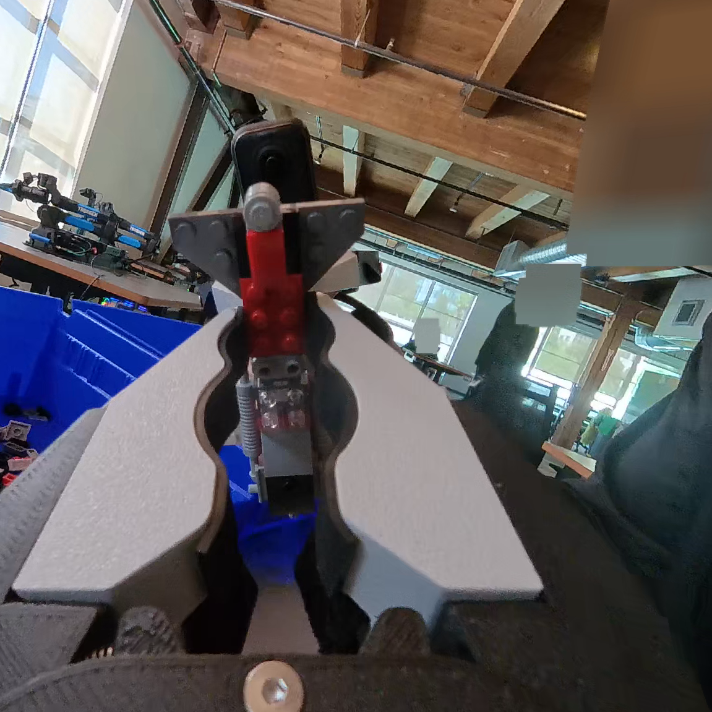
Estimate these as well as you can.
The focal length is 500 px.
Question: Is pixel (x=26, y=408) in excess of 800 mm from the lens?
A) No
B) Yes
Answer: A

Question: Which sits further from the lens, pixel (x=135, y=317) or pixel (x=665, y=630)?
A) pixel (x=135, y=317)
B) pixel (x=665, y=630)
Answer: A

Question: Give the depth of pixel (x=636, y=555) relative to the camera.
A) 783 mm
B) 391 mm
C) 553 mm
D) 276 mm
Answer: B

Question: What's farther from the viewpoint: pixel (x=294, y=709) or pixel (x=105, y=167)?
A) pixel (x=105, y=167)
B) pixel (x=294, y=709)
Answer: A

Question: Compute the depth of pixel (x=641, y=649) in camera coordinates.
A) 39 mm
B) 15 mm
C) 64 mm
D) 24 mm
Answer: C

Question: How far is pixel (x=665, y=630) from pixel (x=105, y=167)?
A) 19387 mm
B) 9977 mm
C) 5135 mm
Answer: C

